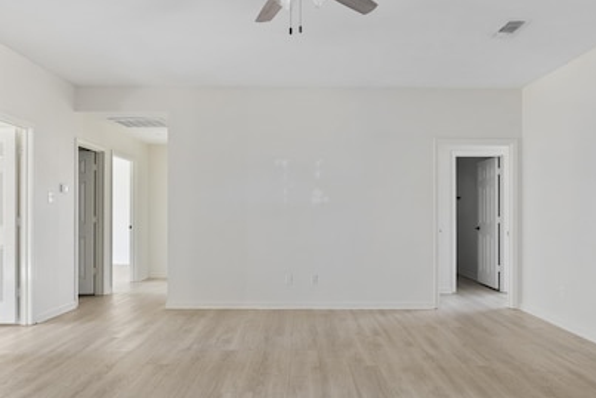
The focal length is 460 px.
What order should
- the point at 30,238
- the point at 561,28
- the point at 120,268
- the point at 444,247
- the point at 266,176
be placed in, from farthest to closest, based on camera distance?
the point at 120,268 > the point at 444,247 > the point at 266,176 > the point at 30,238 > the point at 561,28

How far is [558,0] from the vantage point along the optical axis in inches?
134

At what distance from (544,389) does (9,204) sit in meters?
5.25

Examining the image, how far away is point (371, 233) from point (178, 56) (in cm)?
305

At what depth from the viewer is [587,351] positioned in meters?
3.92

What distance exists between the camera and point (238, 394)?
3.00 m

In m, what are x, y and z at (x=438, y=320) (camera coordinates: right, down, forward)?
(1.61, 1.39, 5.12)

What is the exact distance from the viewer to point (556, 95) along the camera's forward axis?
5038 millimetres

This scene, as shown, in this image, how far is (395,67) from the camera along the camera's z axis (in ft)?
16.3

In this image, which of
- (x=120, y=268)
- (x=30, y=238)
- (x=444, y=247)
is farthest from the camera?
(x=120, y=268)

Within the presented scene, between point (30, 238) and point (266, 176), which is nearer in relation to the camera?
point (30, 238)

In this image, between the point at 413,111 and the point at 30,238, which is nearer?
the point at 30,238

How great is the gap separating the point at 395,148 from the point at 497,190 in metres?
2.39

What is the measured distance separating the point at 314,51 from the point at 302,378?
3.01 metres

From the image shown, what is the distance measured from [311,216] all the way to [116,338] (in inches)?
104

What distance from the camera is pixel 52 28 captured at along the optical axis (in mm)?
4045

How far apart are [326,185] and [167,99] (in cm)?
229

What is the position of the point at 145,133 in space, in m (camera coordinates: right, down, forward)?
(-2.58, -1.09, 7.86)

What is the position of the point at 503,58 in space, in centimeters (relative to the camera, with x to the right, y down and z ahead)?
(211, -143, 468)

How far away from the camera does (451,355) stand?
3.81 m

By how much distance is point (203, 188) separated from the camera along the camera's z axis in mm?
5819

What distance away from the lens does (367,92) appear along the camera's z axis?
19.2ft
